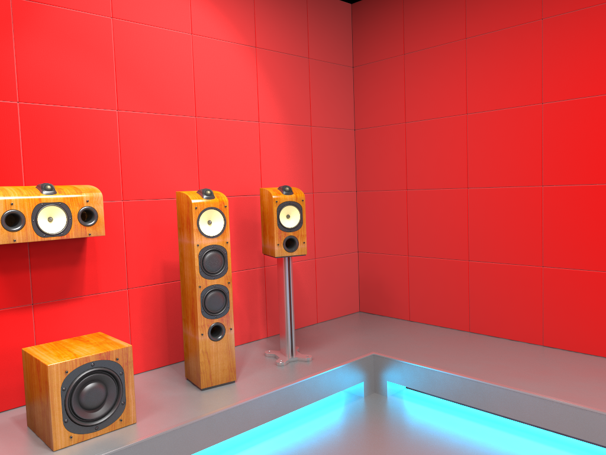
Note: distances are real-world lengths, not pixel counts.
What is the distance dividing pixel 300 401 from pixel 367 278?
164cm

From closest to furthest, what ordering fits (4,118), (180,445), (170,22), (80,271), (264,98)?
(180,445), (4,118), (80,271), (170,22), (264,98)

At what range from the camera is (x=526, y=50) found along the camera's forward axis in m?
3.23

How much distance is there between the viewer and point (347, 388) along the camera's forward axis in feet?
10.2

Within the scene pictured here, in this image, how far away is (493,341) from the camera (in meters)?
3.42

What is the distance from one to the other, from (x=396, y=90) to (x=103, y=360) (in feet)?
9.20

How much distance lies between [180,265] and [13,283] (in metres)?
0.81

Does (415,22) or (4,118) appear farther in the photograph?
(415,22)

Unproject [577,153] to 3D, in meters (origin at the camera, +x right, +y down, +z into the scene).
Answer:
(1.60, -0.43, 3.06)

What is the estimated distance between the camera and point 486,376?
281 cm

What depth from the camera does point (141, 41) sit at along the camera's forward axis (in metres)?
2.99

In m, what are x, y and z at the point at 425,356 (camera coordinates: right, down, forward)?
(0.74, 0.78, 3.16)

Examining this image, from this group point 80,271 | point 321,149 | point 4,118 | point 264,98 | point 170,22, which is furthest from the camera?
point 321,149

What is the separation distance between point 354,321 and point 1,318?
2.42 m

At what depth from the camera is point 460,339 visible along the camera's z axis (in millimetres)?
3488

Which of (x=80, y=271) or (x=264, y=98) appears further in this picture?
(x=264, y=98)

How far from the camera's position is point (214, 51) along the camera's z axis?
3330 millimetres

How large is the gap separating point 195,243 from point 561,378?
2.03 metres

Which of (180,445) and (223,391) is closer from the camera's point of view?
(180,445)

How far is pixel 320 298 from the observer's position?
405cm

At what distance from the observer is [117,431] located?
230cm

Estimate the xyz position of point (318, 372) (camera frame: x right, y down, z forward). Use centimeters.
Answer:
(9, 81, 295)

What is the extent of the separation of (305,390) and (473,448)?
35.1 inches
